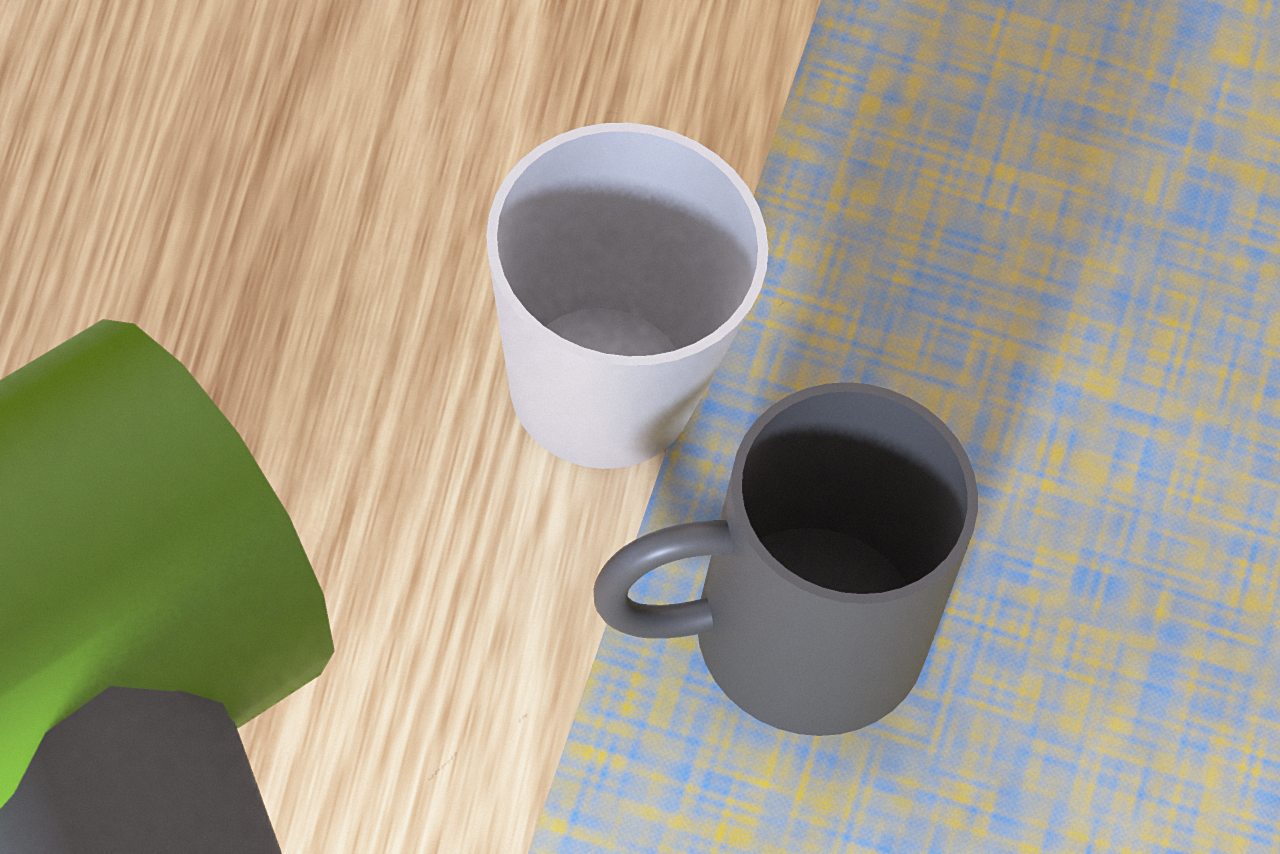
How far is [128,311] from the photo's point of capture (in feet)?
4.02

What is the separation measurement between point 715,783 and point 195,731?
540 millimetres

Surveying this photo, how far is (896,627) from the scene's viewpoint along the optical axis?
1118mm

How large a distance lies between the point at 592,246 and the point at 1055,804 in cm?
22.0

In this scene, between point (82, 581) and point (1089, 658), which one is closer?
point (82, 581)

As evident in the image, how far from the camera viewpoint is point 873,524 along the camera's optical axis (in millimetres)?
1192

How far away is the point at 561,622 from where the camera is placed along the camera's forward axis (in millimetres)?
1188

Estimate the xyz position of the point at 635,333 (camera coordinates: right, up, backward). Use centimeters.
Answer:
(-0.1, 2.9, -123.2)

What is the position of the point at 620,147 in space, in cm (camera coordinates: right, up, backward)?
(-0.6, 8.3, -117.4)

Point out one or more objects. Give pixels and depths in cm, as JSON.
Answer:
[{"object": "mug", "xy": [833, 525], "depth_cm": 120.2}]

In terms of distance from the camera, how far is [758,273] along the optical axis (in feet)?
3.77

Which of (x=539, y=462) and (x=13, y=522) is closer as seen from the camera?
(x=13, y=522)

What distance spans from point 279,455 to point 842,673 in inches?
7.54

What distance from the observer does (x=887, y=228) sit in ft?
4.14

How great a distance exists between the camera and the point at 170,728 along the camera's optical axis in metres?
0.64

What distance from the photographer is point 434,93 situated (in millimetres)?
1273

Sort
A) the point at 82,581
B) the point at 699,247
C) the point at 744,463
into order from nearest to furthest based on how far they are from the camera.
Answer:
the point at 82,581, the point at 744,463, the point at 699,247

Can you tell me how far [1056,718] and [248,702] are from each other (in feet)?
1.86
